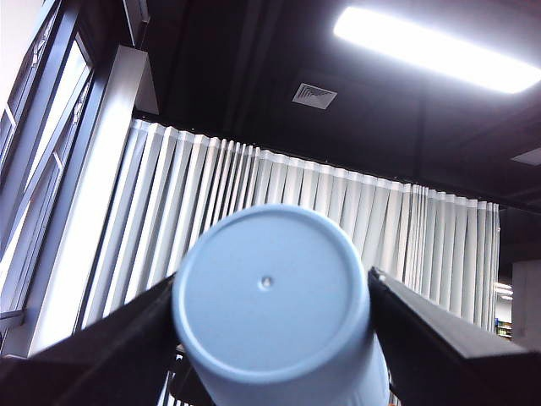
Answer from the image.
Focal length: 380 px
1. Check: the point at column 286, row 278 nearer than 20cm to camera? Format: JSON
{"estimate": true}
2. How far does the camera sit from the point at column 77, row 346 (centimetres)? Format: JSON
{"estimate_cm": 8.3}
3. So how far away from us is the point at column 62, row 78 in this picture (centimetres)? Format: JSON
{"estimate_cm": 249.8}
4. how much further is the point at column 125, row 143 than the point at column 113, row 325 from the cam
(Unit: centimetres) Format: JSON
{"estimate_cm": 301.0}
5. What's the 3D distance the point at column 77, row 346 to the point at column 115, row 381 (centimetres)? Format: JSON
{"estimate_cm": 1.1}
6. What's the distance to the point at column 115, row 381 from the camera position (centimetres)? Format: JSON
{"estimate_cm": 8.5}
